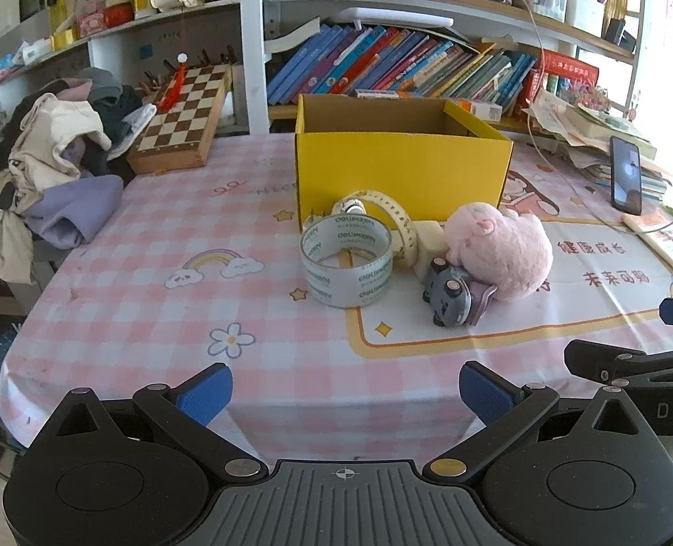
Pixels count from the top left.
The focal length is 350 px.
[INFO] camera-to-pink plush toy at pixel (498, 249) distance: 257 mm.
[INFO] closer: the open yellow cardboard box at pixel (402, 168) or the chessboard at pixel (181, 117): The open yellow cardboard box.
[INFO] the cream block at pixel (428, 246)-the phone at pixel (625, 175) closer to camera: The cream block.
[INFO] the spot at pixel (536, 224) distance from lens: 279 mm.
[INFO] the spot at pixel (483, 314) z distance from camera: 296 mm.
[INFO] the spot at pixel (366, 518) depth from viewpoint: 47 mm.
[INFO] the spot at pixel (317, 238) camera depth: 334 mm.
